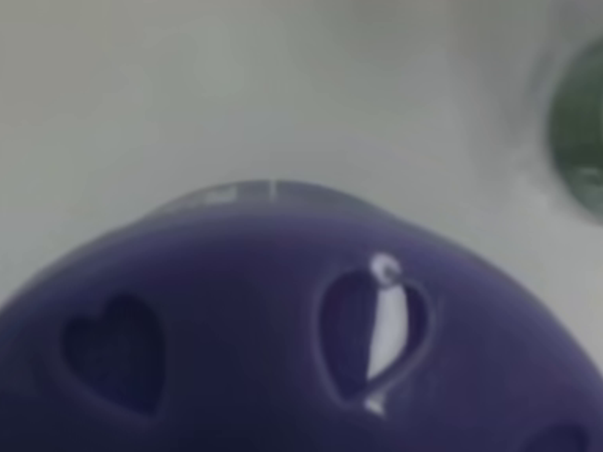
How far back from the lens is the point at (298, 7), in mm? Roughly is fine.
325 mm
What's the camera's distance to the point at (490, 55), in mm? Roughly is fine.
326 mm
What's the spatial distance between the point at (548, 14) and the point at (373, 111), in mm? Roughly is fine.
65 mm
